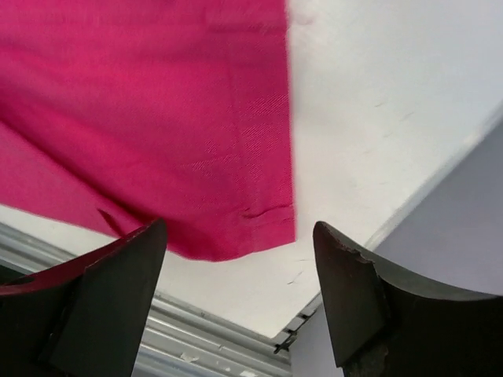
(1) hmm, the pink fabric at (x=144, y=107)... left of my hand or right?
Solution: left
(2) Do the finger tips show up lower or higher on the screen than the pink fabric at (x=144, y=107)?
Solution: lower
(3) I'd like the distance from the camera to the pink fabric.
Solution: 22.0 centimetres
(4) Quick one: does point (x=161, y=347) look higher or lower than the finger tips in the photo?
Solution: lower
